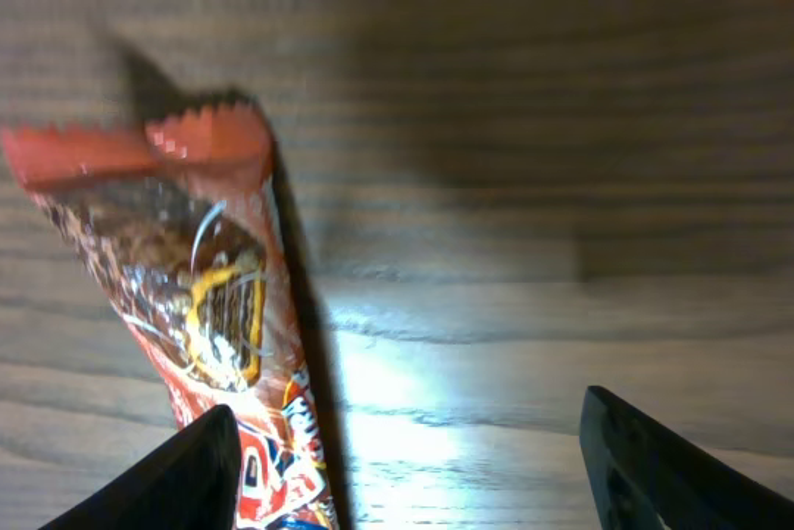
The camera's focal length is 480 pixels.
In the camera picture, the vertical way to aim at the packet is up.
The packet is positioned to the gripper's left.
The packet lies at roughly 10.2 cm from the camera.
